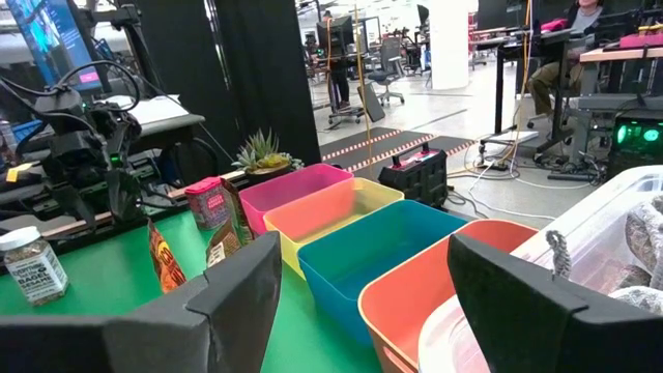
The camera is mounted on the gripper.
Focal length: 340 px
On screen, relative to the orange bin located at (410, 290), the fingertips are higher.
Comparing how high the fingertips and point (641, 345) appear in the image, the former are higher.
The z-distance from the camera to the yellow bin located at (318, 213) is 21.8in.
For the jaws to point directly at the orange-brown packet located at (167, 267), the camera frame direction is down.
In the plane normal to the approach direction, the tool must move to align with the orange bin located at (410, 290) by 2.4in right and 6.0in down.
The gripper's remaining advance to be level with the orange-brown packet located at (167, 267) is 9.3in.
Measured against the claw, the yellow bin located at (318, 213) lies left.
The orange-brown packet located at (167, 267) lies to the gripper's left.
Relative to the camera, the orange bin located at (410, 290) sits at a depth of 12.8in.
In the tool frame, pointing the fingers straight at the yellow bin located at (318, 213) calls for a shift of 1.6in left and 7.1in down.
